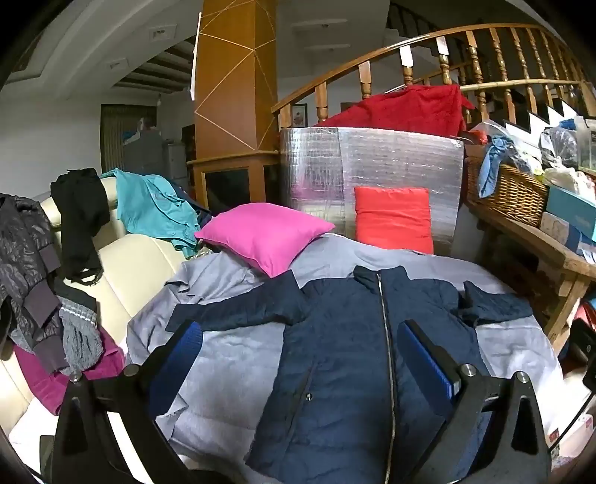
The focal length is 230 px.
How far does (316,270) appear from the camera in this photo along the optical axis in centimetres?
82.1

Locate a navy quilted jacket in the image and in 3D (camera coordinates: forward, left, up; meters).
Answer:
(343, 354), at (0.437, -0.094, -0.204)

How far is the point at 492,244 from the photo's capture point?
1012 mm

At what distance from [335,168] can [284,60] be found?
381.1 centimetres

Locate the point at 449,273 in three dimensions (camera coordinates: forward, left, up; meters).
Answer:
(0.756, -0.594, -0.070)

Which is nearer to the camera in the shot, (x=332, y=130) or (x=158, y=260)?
(x=158, y=260)

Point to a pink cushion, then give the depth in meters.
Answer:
(265, 235), 0.753 meters

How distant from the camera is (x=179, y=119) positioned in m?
3.646

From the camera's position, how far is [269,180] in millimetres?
1204

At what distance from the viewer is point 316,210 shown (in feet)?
4.233

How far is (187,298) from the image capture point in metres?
0.667

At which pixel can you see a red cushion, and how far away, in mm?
[393, 216], 1050 mm

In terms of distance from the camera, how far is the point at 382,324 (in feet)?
1.738

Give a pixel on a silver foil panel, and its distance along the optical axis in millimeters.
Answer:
(373, 168), 1107 millimeters

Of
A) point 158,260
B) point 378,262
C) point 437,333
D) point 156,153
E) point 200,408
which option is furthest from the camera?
point 156,153

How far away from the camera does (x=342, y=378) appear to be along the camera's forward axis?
14.86 inches

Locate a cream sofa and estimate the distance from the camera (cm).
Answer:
(123, 261), 57.0 cm

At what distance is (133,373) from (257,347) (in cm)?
46.4

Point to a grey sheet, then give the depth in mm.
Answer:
(231, 357), 464 mm

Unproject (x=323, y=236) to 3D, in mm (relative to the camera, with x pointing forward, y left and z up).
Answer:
(964, -109, 82)

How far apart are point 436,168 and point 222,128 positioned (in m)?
1.130

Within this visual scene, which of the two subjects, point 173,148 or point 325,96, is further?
point 173,148

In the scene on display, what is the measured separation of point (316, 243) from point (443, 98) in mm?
1081
